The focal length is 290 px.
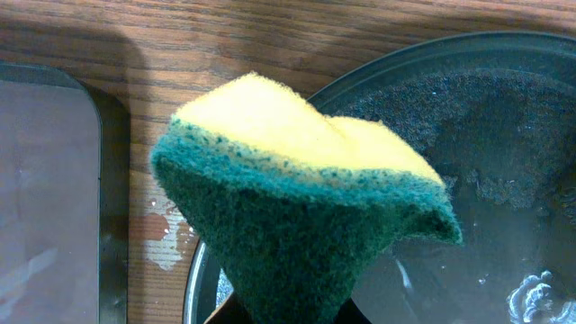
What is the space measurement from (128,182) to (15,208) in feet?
0.227

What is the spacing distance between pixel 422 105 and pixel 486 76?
0.129 ft

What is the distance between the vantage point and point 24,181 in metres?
0.171

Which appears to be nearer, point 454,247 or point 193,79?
point 193,79

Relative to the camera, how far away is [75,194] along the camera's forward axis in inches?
6.86

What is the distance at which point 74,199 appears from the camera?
0.573ft

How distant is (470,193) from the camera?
18.5 centimetres

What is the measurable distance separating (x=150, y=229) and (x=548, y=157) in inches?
10.06

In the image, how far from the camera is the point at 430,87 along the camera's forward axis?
170 millimetres

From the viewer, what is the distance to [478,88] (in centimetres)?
17.1

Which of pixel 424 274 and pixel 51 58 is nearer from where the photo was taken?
pixel 51 58

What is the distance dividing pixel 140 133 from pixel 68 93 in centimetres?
4.3

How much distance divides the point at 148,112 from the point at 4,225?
0.368ft

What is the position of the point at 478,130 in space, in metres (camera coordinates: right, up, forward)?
(0.116, 0.020, 0.178)

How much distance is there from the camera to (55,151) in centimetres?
16.9

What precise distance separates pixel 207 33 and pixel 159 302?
173mm

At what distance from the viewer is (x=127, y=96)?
169mm

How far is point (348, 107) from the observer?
0.169 metres

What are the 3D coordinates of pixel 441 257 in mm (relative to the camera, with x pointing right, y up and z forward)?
(99, -62, 190)

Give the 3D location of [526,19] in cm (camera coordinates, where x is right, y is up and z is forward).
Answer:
(14.1, 8.6, 17.3)
